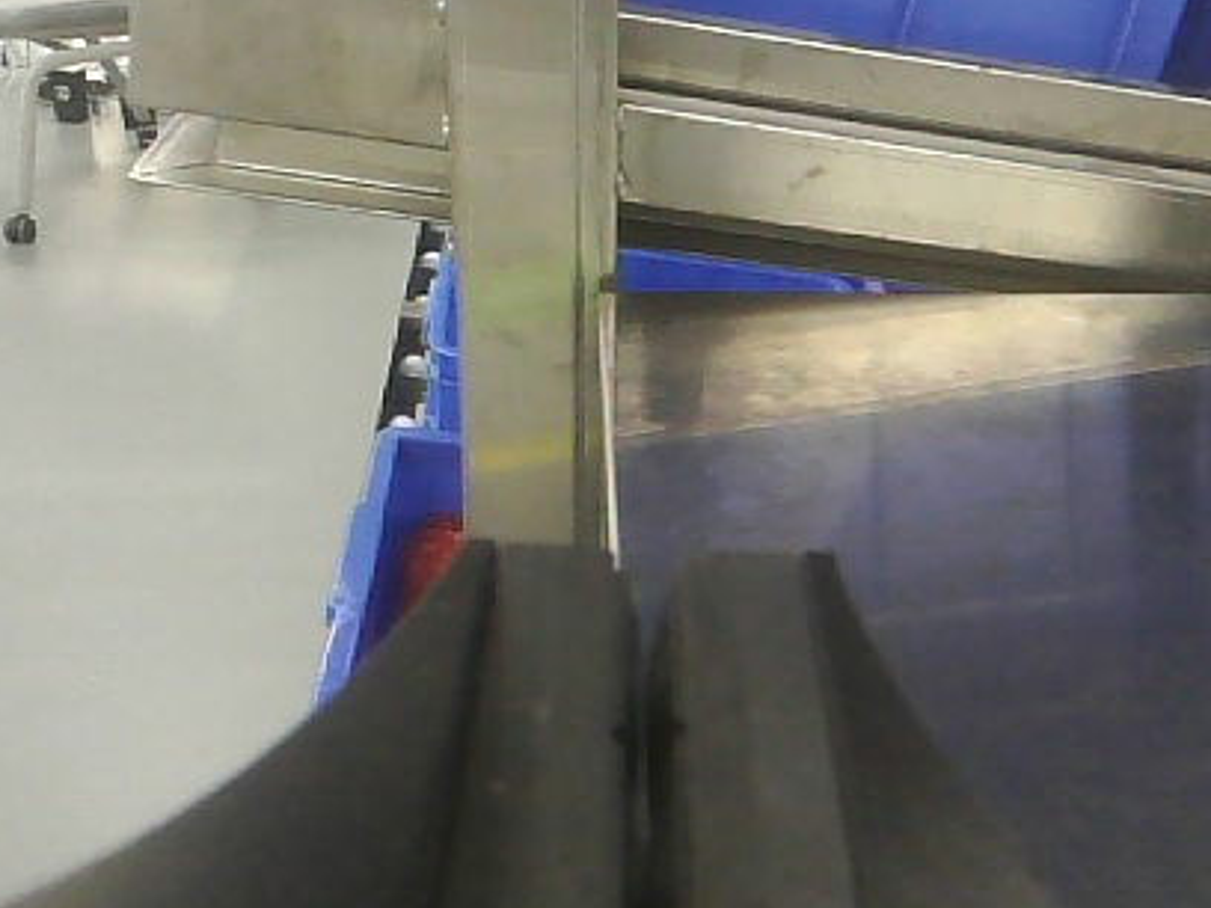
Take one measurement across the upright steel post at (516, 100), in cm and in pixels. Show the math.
Physical size ≈ 6.4 cm
Edges: (449, 100), (618, 100)
Size in pixels = 618 − 449 = 169 px
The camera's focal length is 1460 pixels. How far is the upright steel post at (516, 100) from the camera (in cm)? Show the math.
Distance from the camera = focal length × physical size ÷ size in pixels = 1460 × 6.4 ÷ 169 = 55.3 cm
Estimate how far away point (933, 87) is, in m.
0.611
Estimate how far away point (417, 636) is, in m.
0.100
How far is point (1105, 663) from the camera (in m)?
0.350
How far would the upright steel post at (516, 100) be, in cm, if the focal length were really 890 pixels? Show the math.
Distance from the camera = focal length × physical size ÷ size in pixels = 890 × 6.4 ÷ 169 = 33.7 cm
